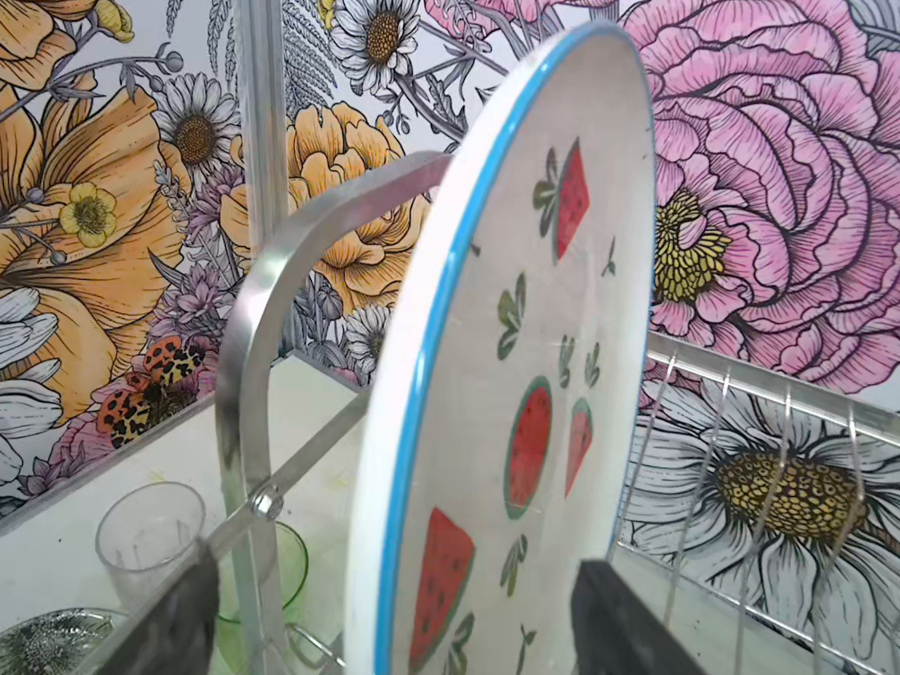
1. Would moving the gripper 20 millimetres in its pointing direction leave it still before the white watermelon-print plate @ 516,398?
Yes
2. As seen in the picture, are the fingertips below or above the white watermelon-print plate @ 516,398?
The fingertips appear below the white watermelon-print plate @ 516,398 in the picture.
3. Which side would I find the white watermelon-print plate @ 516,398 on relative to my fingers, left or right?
Right, as far as I can tell.
